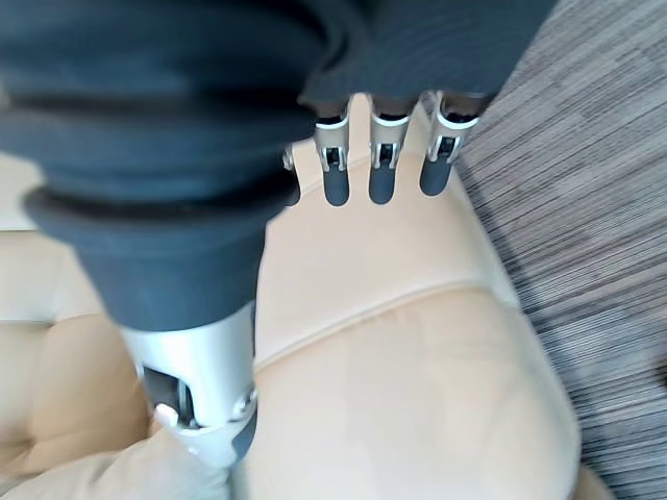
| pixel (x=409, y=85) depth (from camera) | 0.070 m |
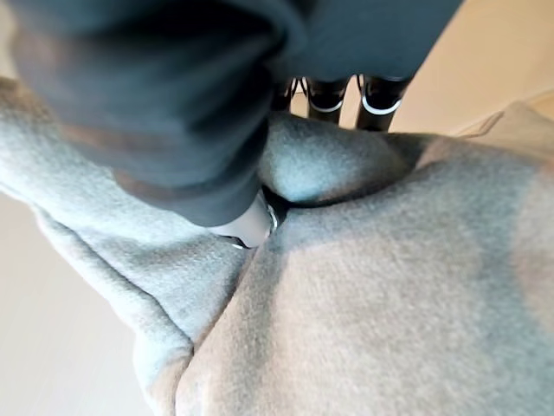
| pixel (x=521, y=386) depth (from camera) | 0.077 m |
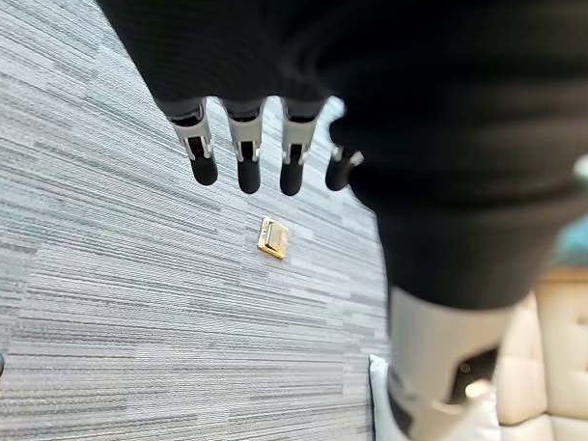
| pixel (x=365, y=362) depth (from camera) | 1.061 m |
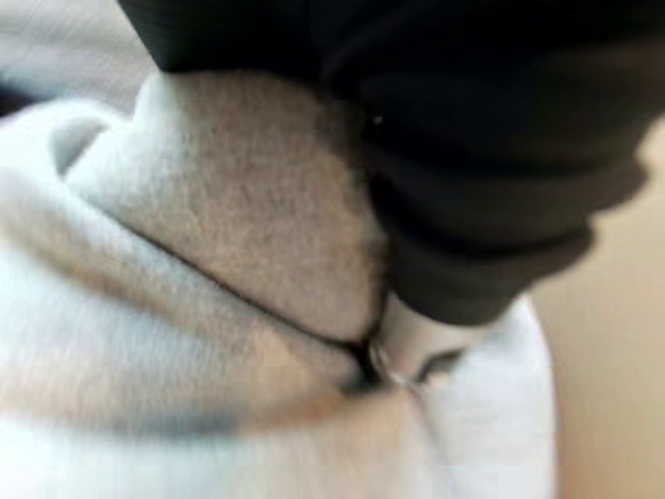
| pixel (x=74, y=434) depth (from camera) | 0.065 m |
